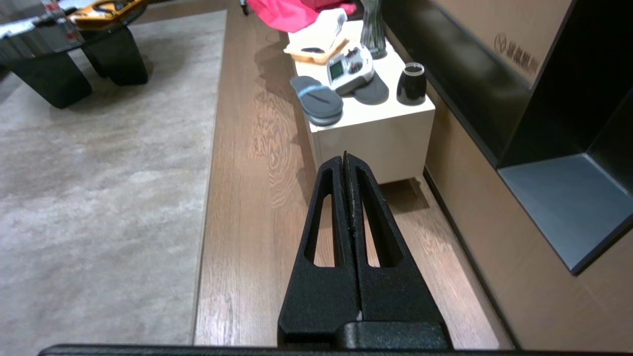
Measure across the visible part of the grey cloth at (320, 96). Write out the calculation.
True span: about 10.9 cm
Endpoints: (302, 106), (333, 91)
Span in pixels = sqrt((333 - 302)^2 + (106 - 91)^2) = 34 px
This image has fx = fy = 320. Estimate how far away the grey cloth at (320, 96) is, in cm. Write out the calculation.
Distance = focal length * true span / span in pixels = 320 * 10.9 / 34 = 102.6 cm
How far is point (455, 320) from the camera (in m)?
0.90
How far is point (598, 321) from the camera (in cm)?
57.1
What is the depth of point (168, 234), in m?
1.22
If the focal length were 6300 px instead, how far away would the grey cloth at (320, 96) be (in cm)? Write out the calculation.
Distance = focal length * true span / span in pixels = 6300 * 10.9 / 34 = 2019.7 cm
